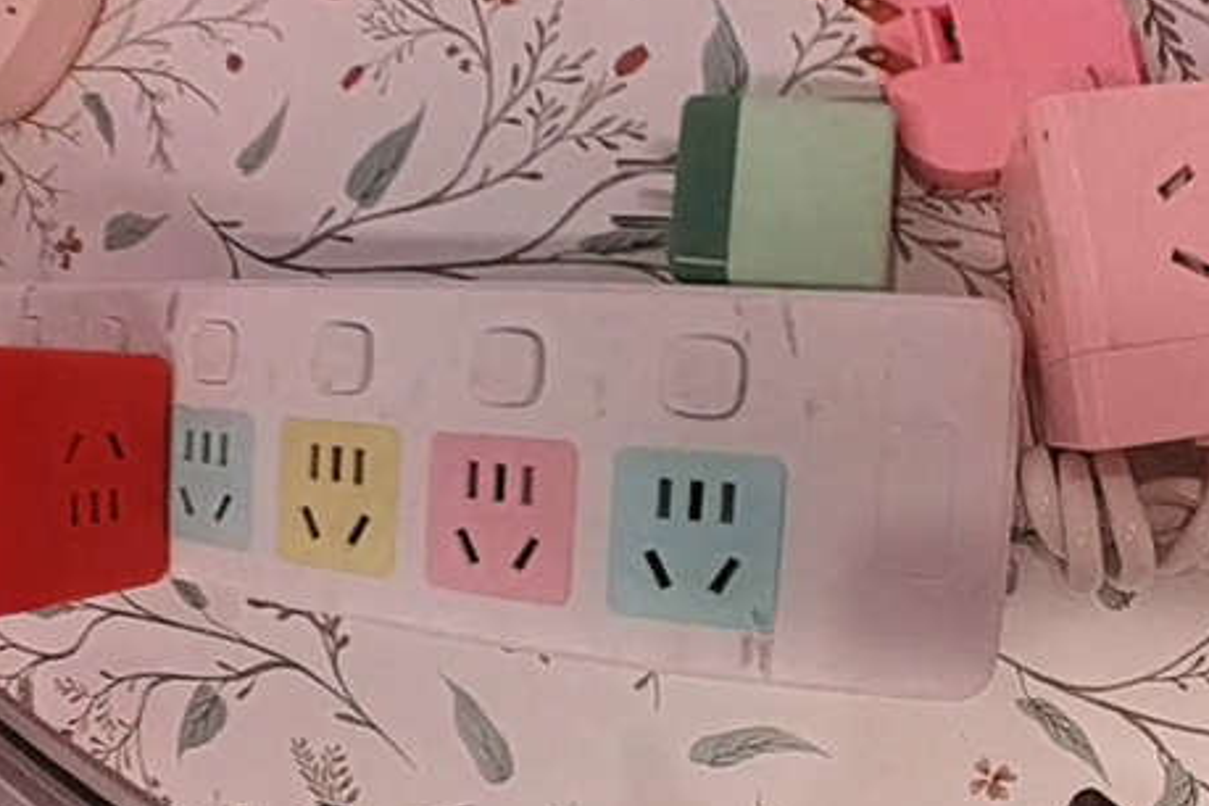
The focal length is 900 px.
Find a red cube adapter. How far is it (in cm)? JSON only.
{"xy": [19, 454], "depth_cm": 15.5}
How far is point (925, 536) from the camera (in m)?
0.164
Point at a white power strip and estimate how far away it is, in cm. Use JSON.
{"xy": [752, 485], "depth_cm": 17.1}
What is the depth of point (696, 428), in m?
0.174
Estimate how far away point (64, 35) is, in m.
0.249
